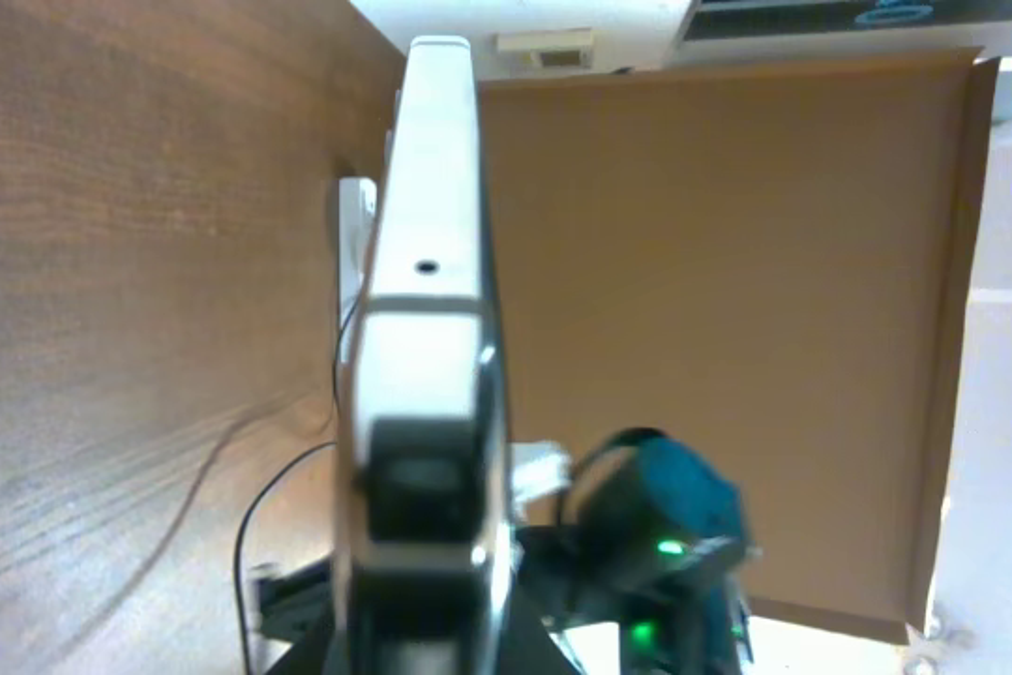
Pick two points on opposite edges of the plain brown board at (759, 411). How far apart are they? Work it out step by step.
Actual size: about 85.2 cm
Edge pixels: (735, 69), (774, 613)
Apparent size = sqrt((774 - 735)^2 + (613 - 69)^2) = 545 px
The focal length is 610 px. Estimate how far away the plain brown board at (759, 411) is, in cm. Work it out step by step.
Depth = focal length * actual size / apparent size = 610 * 85.2 / 545 = 95.4 cm
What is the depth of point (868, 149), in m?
0.867
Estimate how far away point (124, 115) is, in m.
0.351
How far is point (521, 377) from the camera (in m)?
1.046
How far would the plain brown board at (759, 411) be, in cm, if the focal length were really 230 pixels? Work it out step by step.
Depth = focal length * actual size / apparent size = 230 * 85.2 / 545 = 36.0 cm
